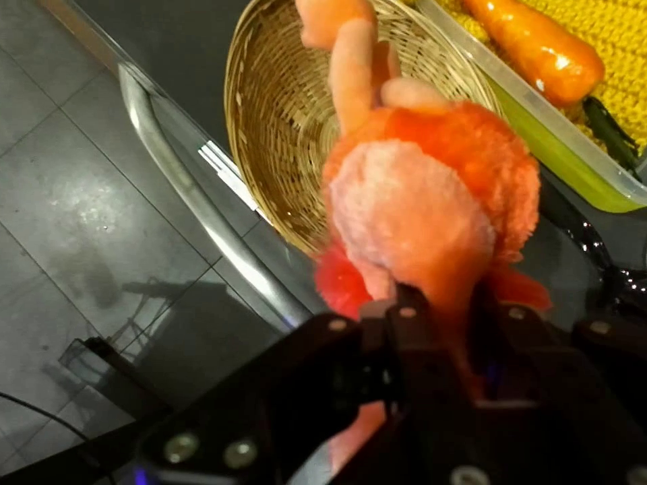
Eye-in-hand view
Find the difference in distance from the camera, the spot at pixel (238, 133) versus the spot at pixel (456, 183). (in centimeters) Just the number. Answer: 18.2
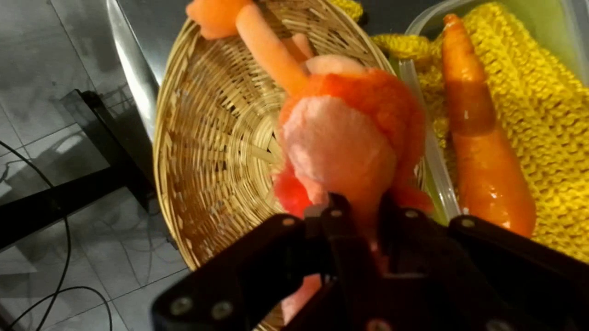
Find the difference in distance from the camera, the spot at pixel (106, 254) versus the spot at pixel (218, 245). (in centimeters) Just the number. Answer: 94.7
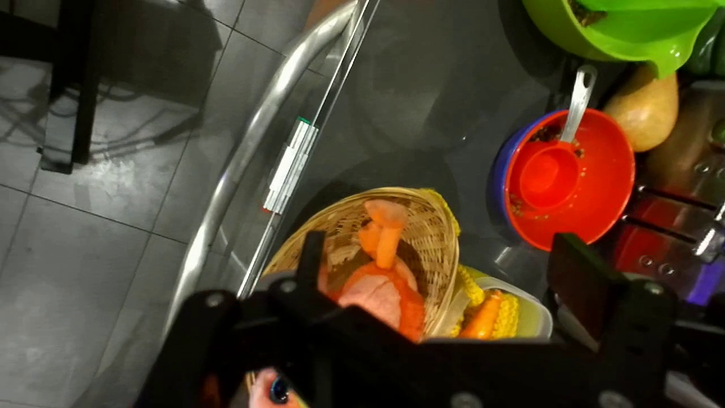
Find the difference in distance from the camera, the spot at pixel (217, 156) versus the spot at pixel (490, 157). (in centimeters) Just the number. Answer: 80.4
